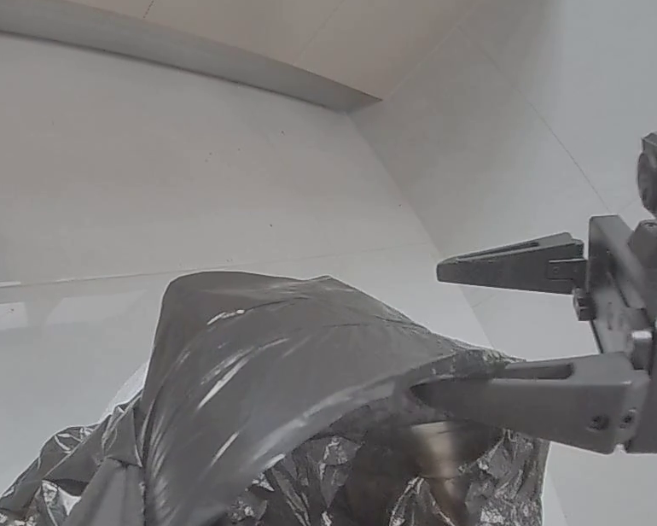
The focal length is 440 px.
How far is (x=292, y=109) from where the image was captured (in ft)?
3.520

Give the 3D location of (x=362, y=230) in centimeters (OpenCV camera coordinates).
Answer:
(7.2, -6.8, 97.3)

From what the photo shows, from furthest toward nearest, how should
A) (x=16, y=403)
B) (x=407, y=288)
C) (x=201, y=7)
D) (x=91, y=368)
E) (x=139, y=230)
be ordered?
(x=407, y=288)
(x=201, y=7)
(x=139, y=230)
(x=91, y=368)
(x=16, y=403)

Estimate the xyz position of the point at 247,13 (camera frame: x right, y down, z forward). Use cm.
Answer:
(-11.6, -44.4, 72.3)

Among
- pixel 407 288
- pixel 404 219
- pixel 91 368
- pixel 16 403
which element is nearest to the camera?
pixel 16 403

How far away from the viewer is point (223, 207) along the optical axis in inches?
26.52

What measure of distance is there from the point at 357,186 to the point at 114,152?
2.079ft

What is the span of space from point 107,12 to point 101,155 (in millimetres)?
276

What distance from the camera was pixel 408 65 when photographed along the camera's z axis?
3.826ft

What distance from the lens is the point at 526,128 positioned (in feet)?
3.490

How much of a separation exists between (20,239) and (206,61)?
0.603 m

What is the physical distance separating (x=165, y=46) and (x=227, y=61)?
0.521 ft

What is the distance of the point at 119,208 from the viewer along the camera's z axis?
0.518 metres

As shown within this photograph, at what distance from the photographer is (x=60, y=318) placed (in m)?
0.387

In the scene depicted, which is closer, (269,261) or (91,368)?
(91,368)

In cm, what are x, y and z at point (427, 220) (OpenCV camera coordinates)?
(26.4, -10.8, 123.8)

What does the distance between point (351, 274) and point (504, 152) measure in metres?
0.534

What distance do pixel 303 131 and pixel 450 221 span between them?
1.474 ft

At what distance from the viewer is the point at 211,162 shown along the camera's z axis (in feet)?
2.344

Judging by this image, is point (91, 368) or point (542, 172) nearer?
point (91, 368)

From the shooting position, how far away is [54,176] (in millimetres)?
463

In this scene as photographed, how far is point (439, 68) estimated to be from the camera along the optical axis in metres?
1.153

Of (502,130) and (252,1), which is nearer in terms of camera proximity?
(252,1)
